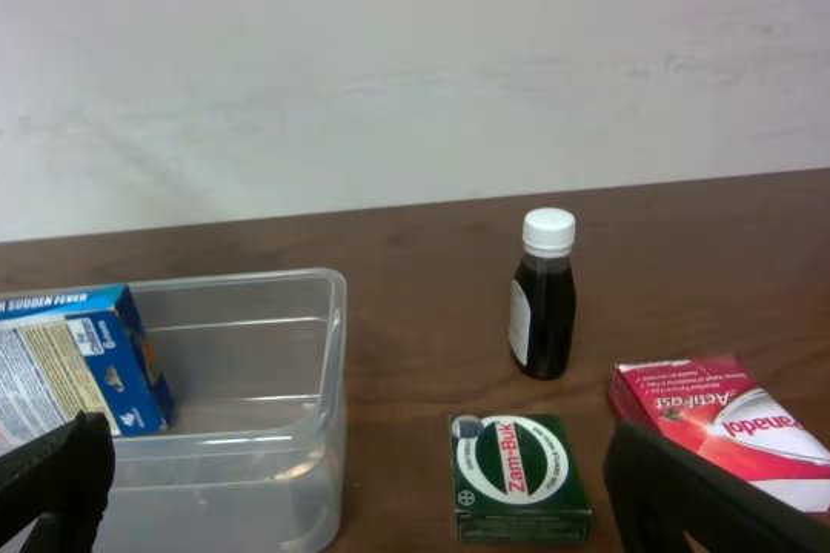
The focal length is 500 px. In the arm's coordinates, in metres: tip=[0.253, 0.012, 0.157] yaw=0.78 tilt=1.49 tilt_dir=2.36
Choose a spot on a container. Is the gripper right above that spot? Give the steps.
Container: pixel (228, 484)
Going straight down, the gripper lands: below the picture
Gap right in the picture ≈ -0.068 m
Gap up in the picture ≈ 0.068 m
Picture right, in the arm's axes = (cos(yaw), sin(yaw)) = (cos(0.78), sin(0.78)) = (0.711, 0.703)
Picture up, in the arm's axes = (-sin(yaw), cos(yaw)) = (-0.703, 0.711)
Move = gap right × picture right + gap up × picture up = -0.068 × (0.711, 0.703) + 0.068 × (-0.703, 0.711) = (-0.096, 0.001) m
Target = tip + move = (0.253, 0.012) + (-0.096, 0.001) = (0.157, 0.013) m
Distance to move = √((-0.096)² + 0.001²) = 0.096 m
Lined up (within 0.02 m)? 0.096 ≥ 0.02, so no
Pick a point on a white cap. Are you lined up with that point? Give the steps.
White cap: pixel (549, 221)
Going straight down, the gripper lands: below the picture
Gap right in the picture ≈ 0.101 m
Gap up in the picture ≈ 0.202 m
Picture right, in the arm's axes = (cos(yaw), sin(yaw)) = (cos(0.78), sin(0.78)) = (0.711, 0.703)
Picture up, in the arm's axes = (-sin(yaw), cos(yaw)) = (-0.703, 0.711)
Move = gap right × picture right + gap up × picture up = 0.101 × (0.711, 0.703) + 0.202 × (-0.703, 0.711) = (-0.070, 0.215) m
Target = tip + move = (0.253, 0.012) + (-0.070, 0.215) = (0.183, 0.227) m
Distance to move = √((-0.070)² + 0.215²) = 0.226 m
Lined up (within 0.02 m)? 0.226 ≥ 0.02, so no
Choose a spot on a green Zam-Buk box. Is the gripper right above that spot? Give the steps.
Green Zam-Buk box: pixel (521, 501)
Going straight down, the gripper lands: below the picture
Gap right in the picture ≈ 0.056 m
Gap up in the picture ≈ 0.089 m
Picture right, in the arm's axes = (cos(yaw), sin(yaw)) = (cos(0.78), sin(0.78)) = (0.711, 0.703)
Picture up, in the arm's axes = (-sin(yaw), cos(yaw)) = (-0.703, 0.711)
Move = gap right × picture right + gap up × picture up = 0.056 × (0.711, 0.703) + 0.089 × (-0.703, 0.711) = (-0.023, 0.103) m
Target = tip + move = (0.253, 0.012) + (-0.023, 0.103) = (0.230, 0.115) m
Distance to move = √((-0.023)² + 0.103²) = 0.106 m
Lined up (within 0.02 m)? 0.106 ≥ 0.02, so no
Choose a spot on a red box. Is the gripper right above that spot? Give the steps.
Red box: pixel (695, 398)
Going straight down, the gripper lands: below the picture
Gap right in the picture ≈ 0.161 m
Gap up in the picture ≈ 0.136 m
Picture right, in the arm's axes = (cos(yaw), sin(yaw)) = (cos(0.78), sin(0.78)) = (0.711, 0.703)
Picture up, in the arm's axes = (-sin(yaw), cos(yaw)) = (-0.703, 0.711)
Move = gap right × picture right + gap up × picture up = 0.161 × (0.711, 0.703) + 0.136 × (-0.703, 0.711) = (0.019, 0.210) m
Target = tip + move = (0.253, 0.012) + (0.019, 0.210) = (0.272, 0.222) m
Distance to move = √(0.019² + 0.210²) = 0.211 m
Lined up (within 0.02 m)? 0.211 ≥ 0.02, so no
